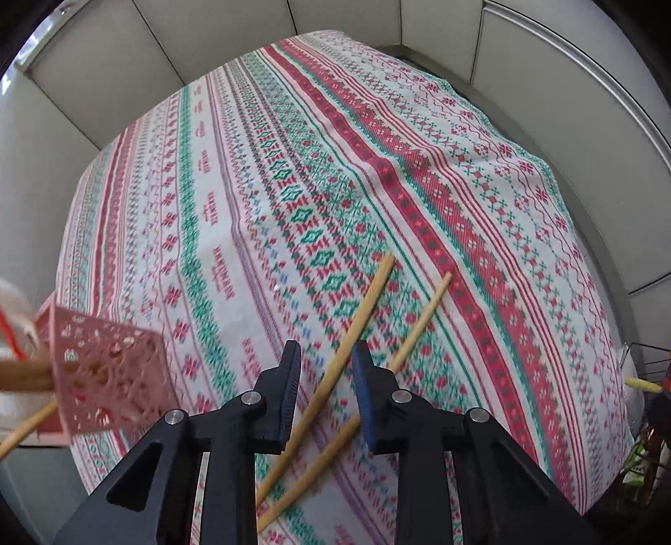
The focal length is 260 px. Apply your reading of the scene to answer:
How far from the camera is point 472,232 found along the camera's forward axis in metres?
0.157

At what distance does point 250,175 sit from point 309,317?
5.44 inches

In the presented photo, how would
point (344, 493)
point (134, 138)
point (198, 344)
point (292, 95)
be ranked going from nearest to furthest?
point (344, 493), point (198, 344), point (292, 95), point (134, 138)

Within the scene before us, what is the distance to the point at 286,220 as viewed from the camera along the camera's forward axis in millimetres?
176

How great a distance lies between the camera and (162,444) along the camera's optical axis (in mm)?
54

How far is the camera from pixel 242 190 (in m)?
0.199

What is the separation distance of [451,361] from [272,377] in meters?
0.106

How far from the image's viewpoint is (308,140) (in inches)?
8.18

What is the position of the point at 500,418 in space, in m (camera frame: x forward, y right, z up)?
(0.120, 0.111, -0.087)

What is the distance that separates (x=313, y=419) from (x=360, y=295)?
0.081m

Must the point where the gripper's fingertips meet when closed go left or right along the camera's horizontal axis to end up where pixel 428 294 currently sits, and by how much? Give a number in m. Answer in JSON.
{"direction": "right", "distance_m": 0.062}

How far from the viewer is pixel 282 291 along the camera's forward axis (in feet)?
0.541

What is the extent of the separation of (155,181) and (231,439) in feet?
0.968

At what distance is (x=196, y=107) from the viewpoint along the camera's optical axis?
0.898 feet

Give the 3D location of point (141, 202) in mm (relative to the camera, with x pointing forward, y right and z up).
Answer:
(230, -216, 93)

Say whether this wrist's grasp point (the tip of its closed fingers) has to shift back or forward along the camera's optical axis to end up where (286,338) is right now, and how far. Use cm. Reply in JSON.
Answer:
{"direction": "forward", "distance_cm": 2.5}

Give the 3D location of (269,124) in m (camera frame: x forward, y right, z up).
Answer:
(0.226, -0.061, 0.165)

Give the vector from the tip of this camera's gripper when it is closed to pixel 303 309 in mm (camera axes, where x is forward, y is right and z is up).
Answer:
(29, -15, 18)

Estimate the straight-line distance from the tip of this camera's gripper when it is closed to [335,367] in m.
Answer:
0.019

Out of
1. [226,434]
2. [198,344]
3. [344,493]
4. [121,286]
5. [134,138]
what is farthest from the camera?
[134,138]

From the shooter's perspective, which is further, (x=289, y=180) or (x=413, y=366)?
(x=289, y=180)

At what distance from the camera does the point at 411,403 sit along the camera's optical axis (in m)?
0.076

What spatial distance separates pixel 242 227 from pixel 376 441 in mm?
163

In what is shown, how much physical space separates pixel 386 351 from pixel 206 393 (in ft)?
0.405

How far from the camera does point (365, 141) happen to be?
198 millimetres

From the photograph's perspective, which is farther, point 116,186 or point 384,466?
point 116,186

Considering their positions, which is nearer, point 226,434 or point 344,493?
point 226,434
